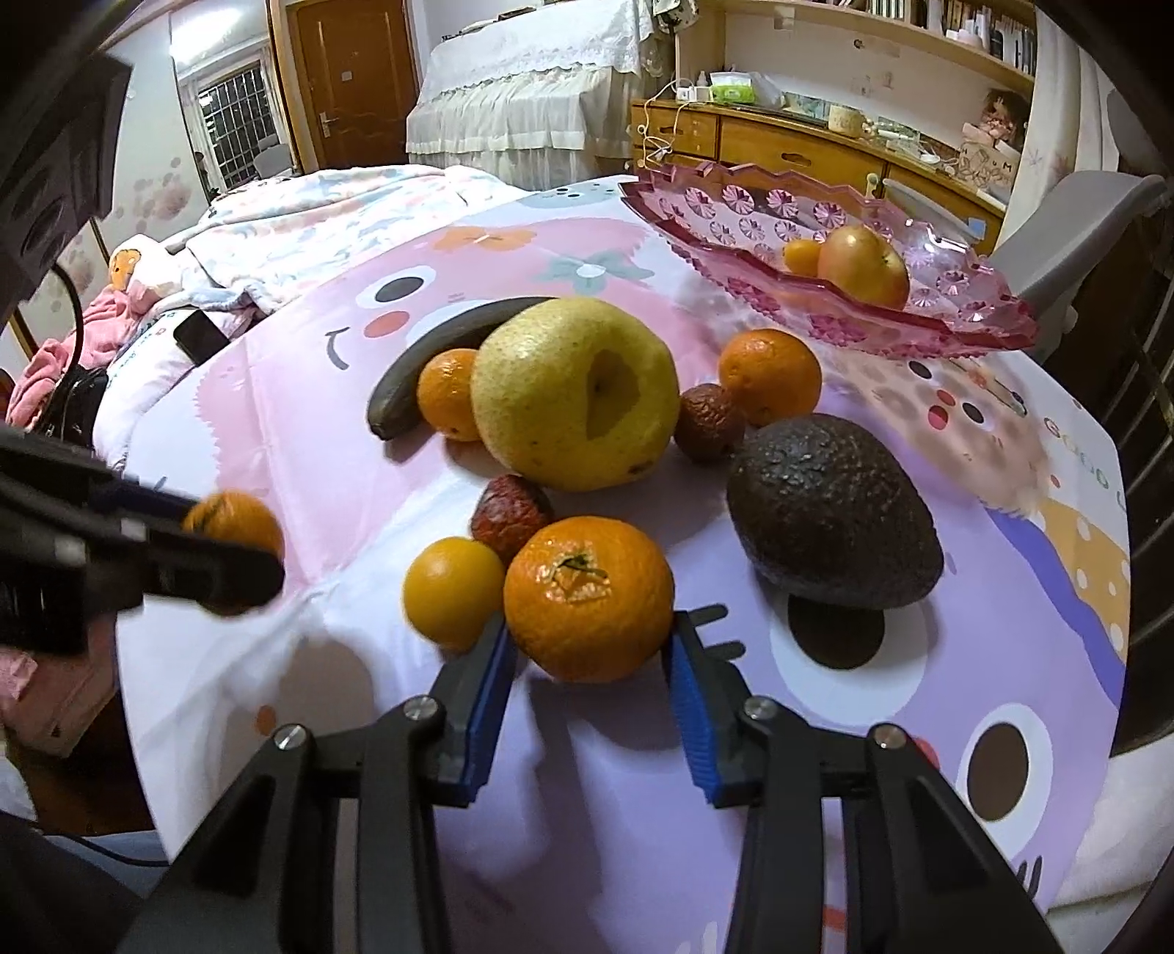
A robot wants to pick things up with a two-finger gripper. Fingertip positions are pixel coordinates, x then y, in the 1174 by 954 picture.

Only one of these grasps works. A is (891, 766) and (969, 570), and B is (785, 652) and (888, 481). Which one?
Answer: B

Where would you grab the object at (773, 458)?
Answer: [[723, 465], [935, 608]]

